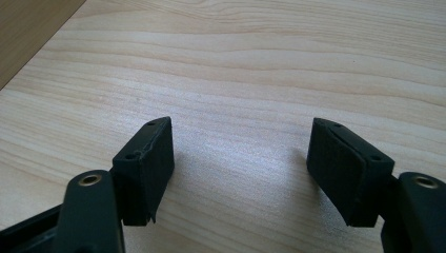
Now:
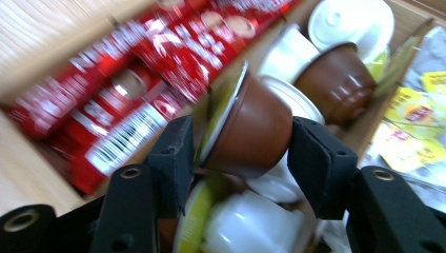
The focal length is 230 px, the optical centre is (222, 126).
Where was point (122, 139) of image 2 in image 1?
out of view
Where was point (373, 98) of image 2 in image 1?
out of view
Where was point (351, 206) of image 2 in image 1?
on the gripper
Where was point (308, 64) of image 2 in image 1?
out of view
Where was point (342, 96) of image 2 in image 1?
out of view
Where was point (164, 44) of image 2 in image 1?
out of view
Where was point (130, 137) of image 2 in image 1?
out of view
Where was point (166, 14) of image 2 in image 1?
out of view
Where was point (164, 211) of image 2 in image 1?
on the gripper
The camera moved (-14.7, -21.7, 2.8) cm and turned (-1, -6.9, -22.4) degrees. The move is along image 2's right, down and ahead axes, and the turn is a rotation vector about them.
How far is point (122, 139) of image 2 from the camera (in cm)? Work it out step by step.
In image 1: out of view, so can't triangulate
Depth ≈ 9.2 cm
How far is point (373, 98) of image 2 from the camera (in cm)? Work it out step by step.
In image 1: out of view, so can't triangulate
Depth ≈ 13.1 cm
